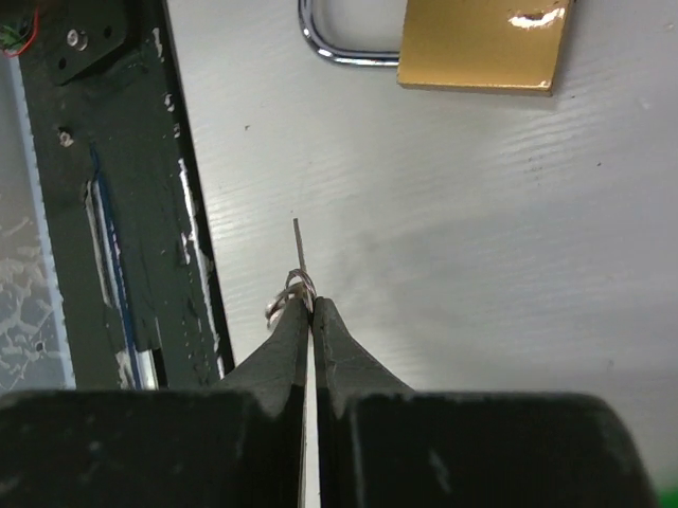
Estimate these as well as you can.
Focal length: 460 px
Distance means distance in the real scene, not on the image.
Question: So how far is the spot at (409, 249) from the spot at (449, 97)?
Answer: about 57 mm

Question: Taking 300 mm as the threshold, is the spot at (602, 354) beyond it from the camera? Write 1 for yes and 0 for no.
Answer: 0

Question: is the spot at (219, 292) nearer to camera compared to the spot at (16, 467)
Write 1 for yes and 0 for no.
Answer: 0

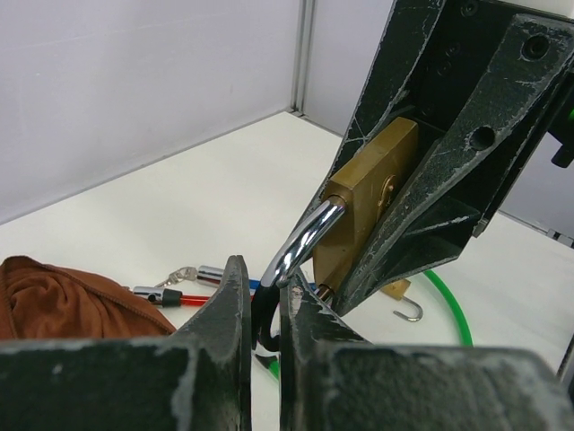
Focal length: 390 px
Question: So how far is the spot at (209, 74) from the spot at (159, 140)?
Answer: about 167 mm

Question: Taking 1700 mm as the threshold, is the spot at (230, 30) beyond it from the camera? Write 1 for yes and 0 for no.
Answer: 0

Question: is the spot at (209, 74) nearer to camera compared to the spot at (89, 63)
Write 1 for yes and 0 for no.
Answer: 0

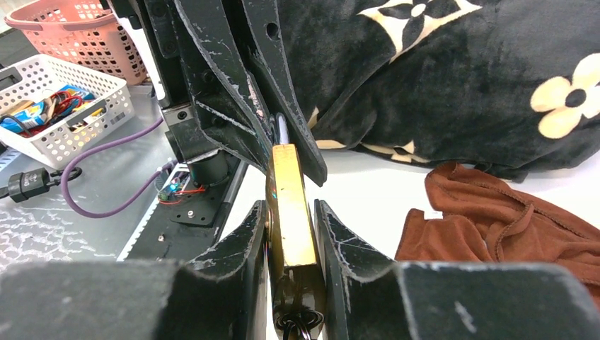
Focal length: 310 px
Question: So how far is the spot at (93, 181) from the spot at (584, 246)?
Answer: about 740 mm

Question: Taking 1000 mm as the threshold, is the spot at (187, 251) beyond it from the camera? Write 1 for yes and 0 for no.
Answer: 0

Question: is the spot at (396, 100) nearer to camera compared to the spot at (93, 181)
Write 1 for yes and 0 for no.
Answer: 1

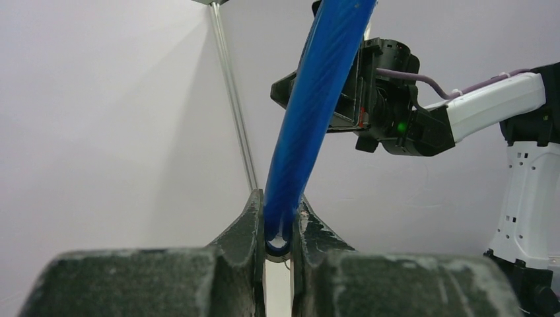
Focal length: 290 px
Question: So how far is the spot at (24, 147) from the spot at (529, 99)?
Answer: about 889 mm

Question: Taking 670 mm as the threshold, is the spot at (529, 99) beyond it from the camera? Write 1 for yes and 0 for no.
Answer: 0

Question: is the spot at (24, 147) nearer to camera compared to the spot at (445, 55)
Write 1 for yes and 0 for no.
Answer: 1

